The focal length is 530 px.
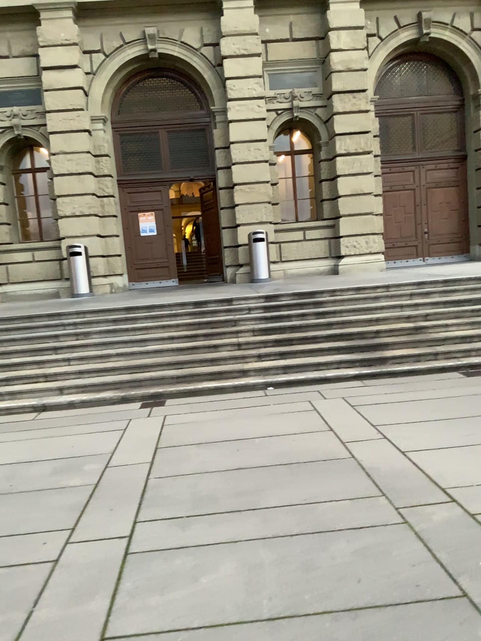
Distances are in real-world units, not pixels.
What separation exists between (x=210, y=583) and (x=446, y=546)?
1.30 meters

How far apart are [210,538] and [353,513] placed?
0.92 metres

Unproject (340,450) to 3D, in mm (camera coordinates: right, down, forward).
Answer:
(852, 1154, 4473)

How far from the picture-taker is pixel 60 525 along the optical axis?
138 inches

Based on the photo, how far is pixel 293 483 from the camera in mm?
3902

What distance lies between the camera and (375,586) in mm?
2615

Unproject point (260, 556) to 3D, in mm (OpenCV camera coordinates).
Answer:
(117, 1346, 2953)

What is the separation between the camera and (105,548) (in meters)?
3.17

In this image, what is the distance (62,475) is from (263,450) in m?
1.68

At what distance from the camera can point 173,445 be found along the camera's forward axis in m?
4.89

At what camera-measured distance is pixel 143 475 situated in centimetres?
425

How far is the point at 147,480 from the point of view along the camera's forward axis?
4.14 metres

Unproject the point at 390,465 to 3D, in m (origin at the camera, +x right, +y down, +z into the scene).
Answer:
(1.16, 1.17, 4.08)

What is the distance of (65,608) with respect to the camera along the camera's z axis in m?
2.63

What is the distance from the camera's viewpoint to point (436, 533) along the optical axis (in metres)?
3.05
